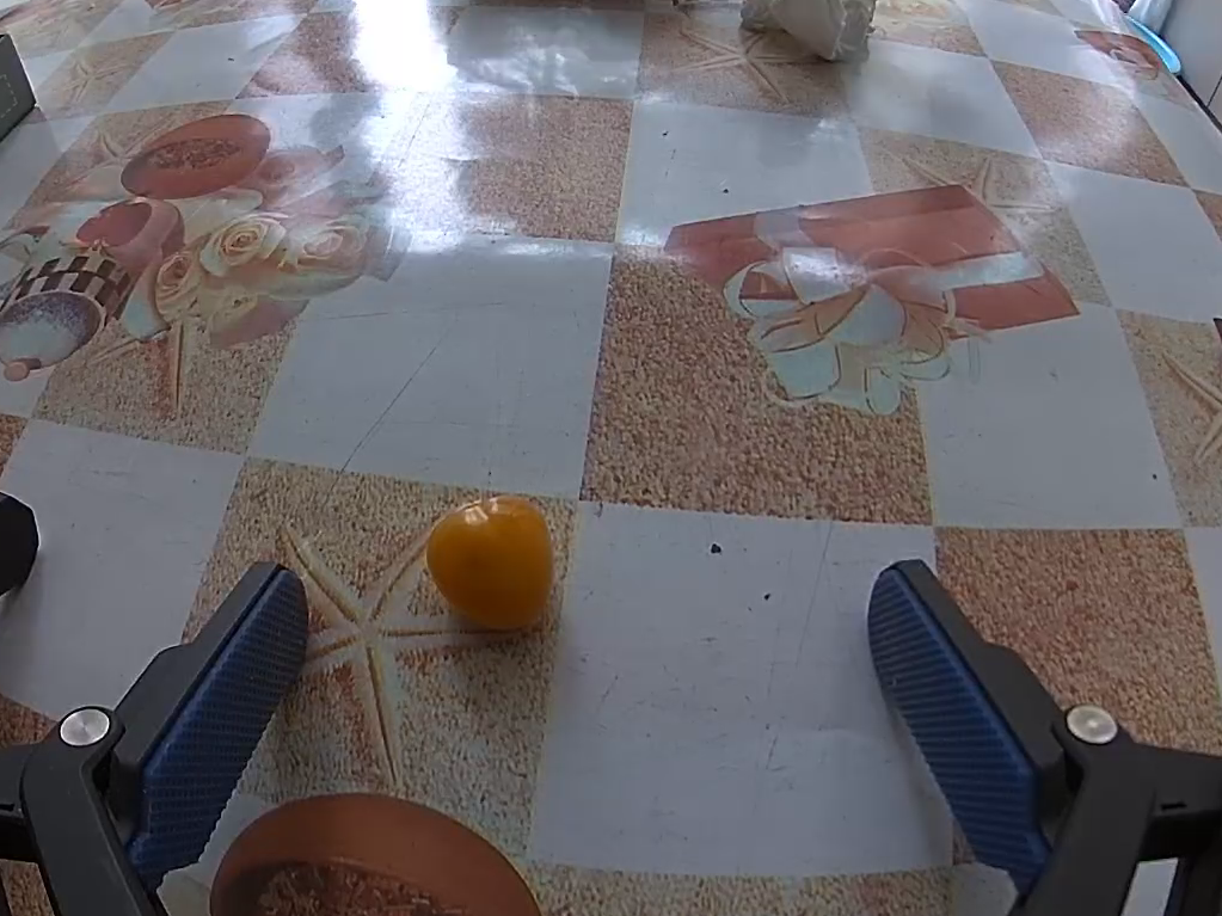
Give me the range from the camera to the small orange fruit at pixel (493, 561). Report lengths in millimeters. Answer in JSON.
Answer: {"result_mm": 104}
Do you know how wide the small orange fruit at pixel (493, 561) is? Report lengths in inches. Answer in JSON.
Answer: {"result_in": 0.8}
